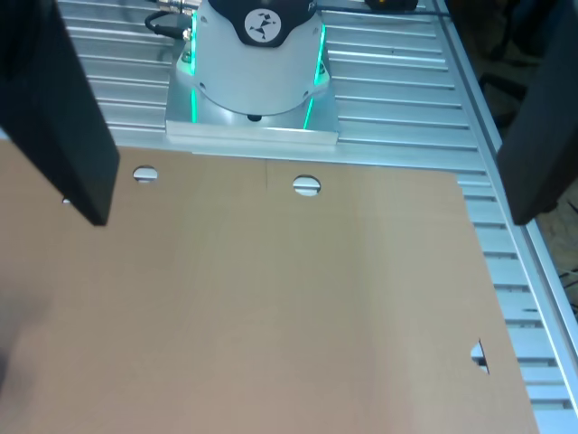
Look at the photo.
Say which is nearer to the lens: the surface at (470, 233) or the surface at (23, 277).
The surface at (23, 277) is in front.
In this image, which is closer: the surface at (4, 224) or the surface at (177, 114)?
It's the surface at (4, 224).
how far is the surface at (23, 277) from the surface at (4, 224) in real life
It comes to 6.2 cm.
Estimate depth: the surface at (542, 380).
Somewhere near 49.4 cm.
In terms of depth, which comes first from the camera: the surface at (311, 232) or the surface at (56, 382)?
I'd say the surface at (56, 382).
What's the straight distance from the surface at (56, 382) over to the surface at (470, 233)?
Roughly 41.6 cm in a straight line.
